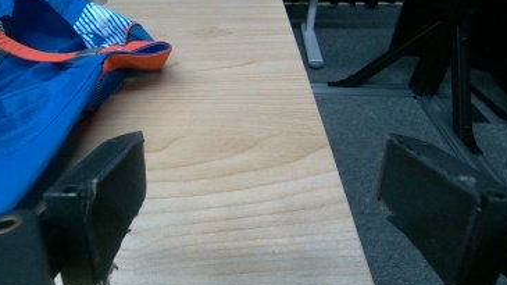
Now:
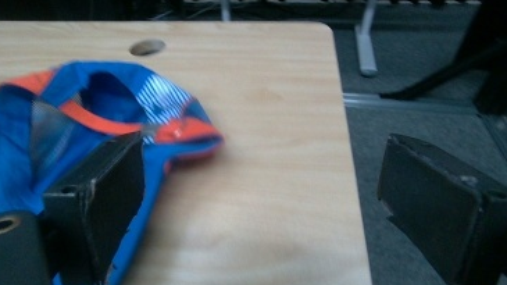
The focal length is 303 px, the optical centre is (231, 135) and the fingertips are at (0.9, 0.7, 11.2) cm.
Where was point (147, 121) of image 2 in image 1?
[85, 49]
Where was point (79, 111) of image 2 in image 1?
[4, 40]
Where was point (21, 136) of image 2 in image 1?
out of view
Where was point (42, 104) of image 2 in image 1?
out of view
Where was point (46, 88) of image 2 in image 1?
out of view
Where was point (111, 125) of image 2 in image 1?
[43, 55]
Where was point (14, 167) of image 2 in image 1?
out of view
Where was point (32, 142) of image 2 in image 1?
out of view
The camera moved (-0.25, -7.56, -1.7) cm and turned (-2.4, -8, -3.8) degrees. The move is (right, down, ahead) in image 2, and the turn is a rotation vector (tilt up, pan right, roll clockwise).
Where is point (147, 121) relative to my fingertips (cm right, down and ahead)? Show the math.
In image 1: (85, 49)
Lens distortion: small
Corrected for the turn = (85, 49) rotated by (2.4, 8, 3.8) degrees = (139, 32)
Disparity in y = 32 - 121 = -89 px
Pixels from centre = 32 - 135 = -103 px
Depth = (focal length × move down - pixels from centre × move ahead) / disparity = (303 × (-7.56) - (-103) × (-1.7)) / (-89) = (-2290.68 - 175.1) / (-89) = -2465.78 / (-89) = 27.7 cm
Right of the camera = (x - centre x) × depth / focal length = (147 - 231) × 27.7 / 303 = -7.7 cm
Down from the camera = (y - centre y) × depth / focal length = (121 - 135) × 27.7 / 303 = -1.3 cm
From the fingertips = (right, down, depth) - fingertips = (-7.7, -1.3, 27.7) - (0.9, 0.7, 11.2) = (-8.6, -2.0, 16.5) cm
Would the fingertips close on that exact spot? no
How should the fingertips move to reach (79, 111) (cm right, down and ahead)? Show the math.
In image 1: (4, 40)
Lens distortion: small
Corrected for the turn = (4, 40) rotated by (2.4, 8, 3.8) degrees = (68, 22)
Disparity in y = 22 - 111 = -89 px
Pixels from centre = 22 - 135 = -113 px
Depth = (focal length × move down - pixels from centre × move ahead) / disparity = (303 × (-7.56) - (-113) × (-1.7)) / (-89) = (-2290.68 - 192.1) / (-89) = -2482.78 / (-89) = 27.9 cm
Right of the camera = (x - centre x) × depth / focal length = (79 - 231) × 27.9 / 303 = -14.0 cm
Down from the camera = (y - centre y) × depth / focal length = (111 - 135) × 27.9 / 303 = -2.2 cm
From the fingertips = (right, down, depth) - fingertips = (-14.0, -2.2, 27.9) - (0.9, 0.7, 11.2) = (-14.9, -2.9, 16.7) cm
Would the fingertips close on that exact spot? no
